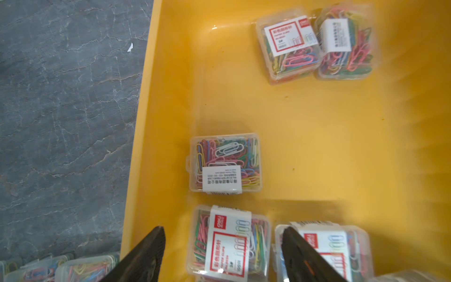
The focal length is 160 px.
Is advancing the gripper 0.0094 m enough to take its fingertips past the label-up case at column 229, row 244? Return JSON. -> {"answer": false}
With fingertips that can travel 0.14 m in a straight line, would the gripper manage to reach the lone case at column 225, row 163? Return JSON. -> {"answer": true}
Which direction in the image, down or up, should the lone case at column 225, row 163 be moved toward the label-up case at column 229, row 244? Return JSON. -> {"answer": "down"}
